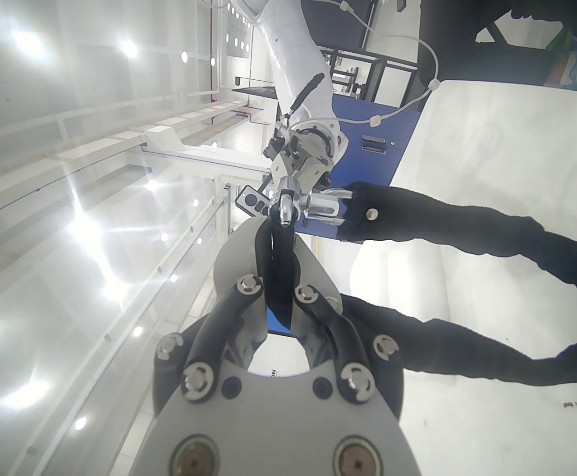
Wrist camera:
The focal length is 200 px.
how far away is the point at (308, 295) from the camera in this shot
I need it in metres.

0.087 metres

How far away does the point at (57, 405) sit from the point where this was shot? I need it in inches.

102.1 inches

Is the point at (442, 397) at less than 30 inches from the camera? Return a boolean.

true

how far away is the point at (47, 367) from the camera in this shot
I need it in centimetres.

244.9 centimetres

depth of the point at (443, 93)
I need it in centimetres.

39.5 centimetres

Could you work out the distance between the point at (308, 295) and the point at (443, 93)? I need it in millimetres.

535 millimetres

